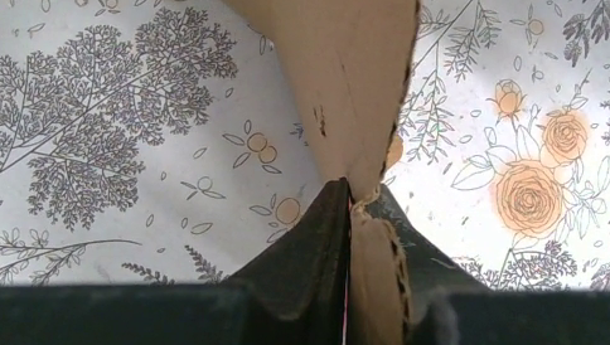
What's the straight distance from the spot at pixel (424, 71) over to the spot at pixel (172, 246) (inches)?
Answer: 6.0
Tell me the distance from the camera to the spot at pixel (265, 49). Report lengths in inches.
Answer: 10.8
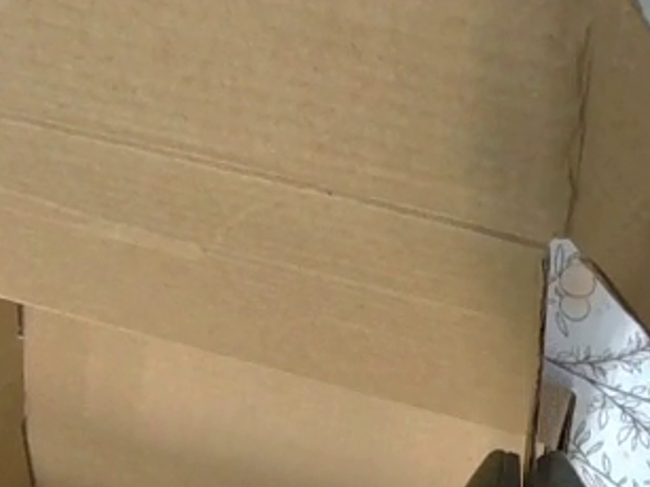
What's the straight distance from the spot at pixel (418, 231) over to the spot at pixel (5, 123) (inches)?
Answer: 2.9
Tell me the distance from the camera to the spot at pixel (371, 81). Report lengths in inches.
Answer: 5.2
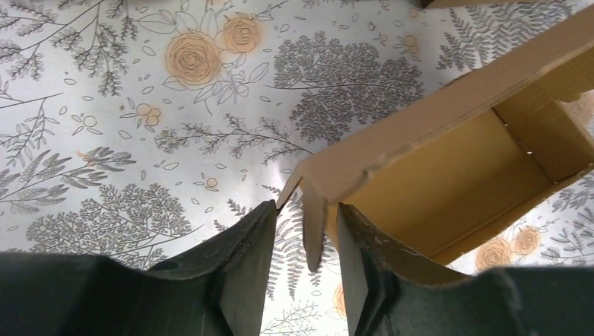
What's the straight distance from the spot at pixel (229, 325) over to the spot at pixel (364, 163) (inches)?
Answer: 2.8
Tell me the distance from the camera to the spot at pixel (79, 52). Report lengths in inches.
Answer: 9.0
